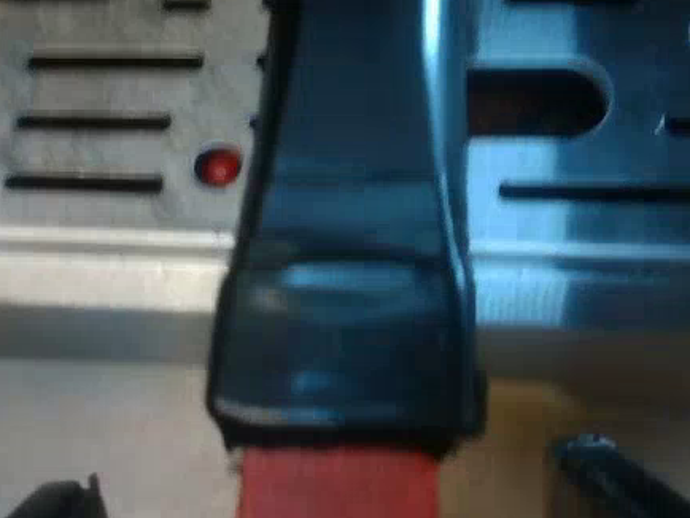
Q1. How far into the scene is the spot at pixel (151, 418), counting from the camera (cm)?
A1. It's roughly 25 cm from the lens.

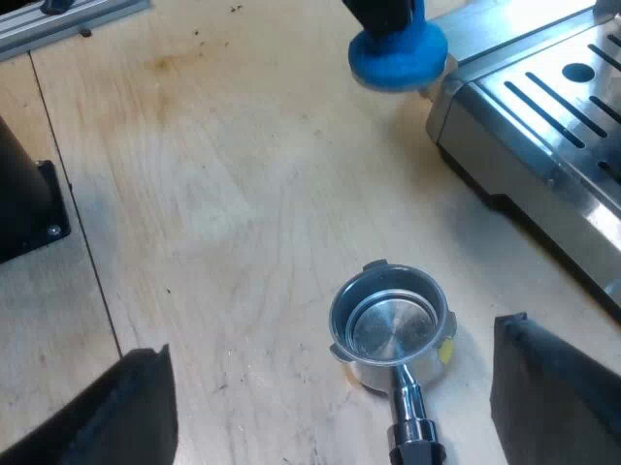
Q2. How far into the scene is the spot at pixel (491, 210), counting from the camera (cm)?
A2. It's roughly 37 cm from the lens.

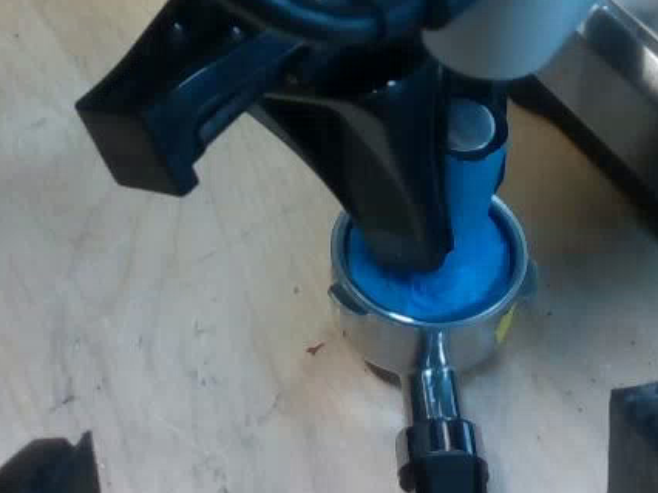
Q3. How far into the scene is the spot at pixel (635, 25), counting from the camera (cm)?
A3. It's roughly 31 cm from the lens.

